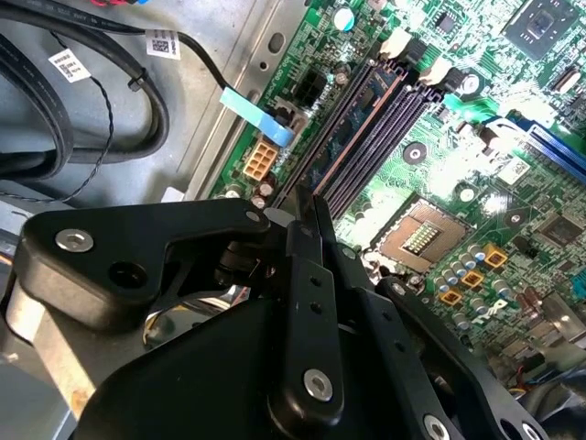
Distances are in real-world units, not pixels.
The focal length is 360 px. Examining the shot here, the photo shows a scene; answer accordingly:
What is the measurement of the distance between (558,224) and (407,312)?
151 millimetres

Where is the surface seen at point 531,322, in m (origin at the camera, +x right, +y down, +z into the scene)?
(0.165, 0.071, 0.246)

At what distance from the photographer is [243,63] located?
0.567 ft

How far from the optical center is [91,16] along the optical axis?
14.2 cm

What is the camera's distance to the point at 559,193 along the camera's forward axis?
0.195m

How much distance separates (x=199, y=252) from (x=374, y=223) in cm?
12.9

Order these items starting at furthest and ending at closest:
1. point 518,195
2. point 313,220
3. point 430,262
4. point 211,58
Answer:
point 430,262 → point 518,195 → point 211,58 → point 313,220

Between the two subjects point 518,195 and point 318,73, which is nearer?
point 318,73

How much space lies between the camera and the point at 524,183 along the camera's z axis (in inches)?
7.56

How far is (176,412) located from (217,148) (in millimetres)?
155

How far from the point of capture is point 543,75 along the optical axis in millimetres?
162

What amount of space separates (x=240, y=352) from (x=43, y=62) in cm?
17.8

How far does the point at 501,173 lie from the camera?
18.9cm

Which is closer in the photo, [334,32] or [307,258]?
[307,258]

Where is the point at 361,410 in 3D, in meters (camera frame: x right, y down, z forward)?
(0.013, 0.037, 0.070)

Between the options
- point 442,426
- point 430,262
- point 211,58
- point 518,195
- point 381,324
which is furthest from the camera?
point 430,262

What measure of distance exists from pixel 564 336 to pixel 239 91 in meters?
0.238

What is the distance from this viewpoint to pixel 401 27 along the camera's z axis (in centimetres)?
15.2

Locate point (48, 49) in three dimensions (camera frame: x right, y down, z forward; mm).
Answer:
(-112, -78, 165)

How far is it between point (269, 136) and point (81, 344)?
0.370ft

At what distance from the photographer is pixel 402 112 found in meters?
0.165

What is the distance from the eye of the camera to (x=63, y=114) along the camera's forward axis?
15.9 centimetres
